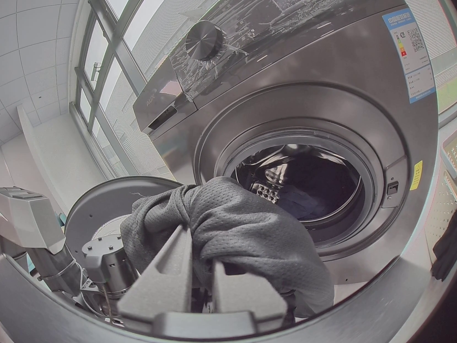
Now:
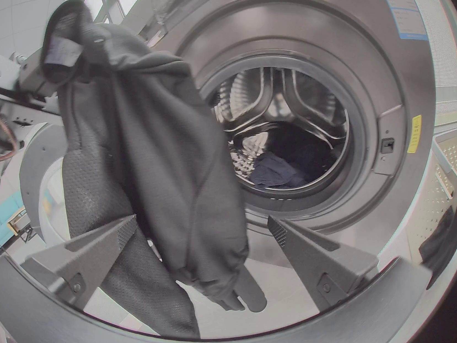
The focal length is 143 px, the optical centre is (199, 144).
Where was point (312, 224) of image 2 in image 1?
[332, 249]
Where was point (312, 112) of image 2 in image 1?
hidden
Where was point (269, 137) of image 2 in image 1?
[288, 167]
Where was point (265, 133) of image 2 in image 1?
[285, 165]
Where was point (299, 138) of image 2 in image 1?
[317, 166]
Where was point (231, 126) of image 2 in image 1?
[253, 161]
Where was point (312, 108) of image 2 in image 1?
hidden
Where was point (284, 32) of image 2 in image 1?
[306, 114]
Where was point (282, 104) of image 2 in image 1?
hidden
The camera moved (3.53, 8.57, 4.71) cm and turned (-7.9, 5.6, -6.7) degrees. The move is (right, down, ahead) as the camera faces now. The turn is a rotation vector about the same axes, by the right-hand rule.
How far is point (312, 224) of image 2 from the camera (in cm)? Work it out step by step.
Same point in image 1: (332, 249)
Lens distortion: too large to triangulate
Depth by eye ≈ 22.5 cm
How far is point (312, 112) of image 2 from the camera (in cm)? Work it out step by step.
Same point in image 1: hidden, so can't triangulate
Depth by eye ≈ 37.1 cm
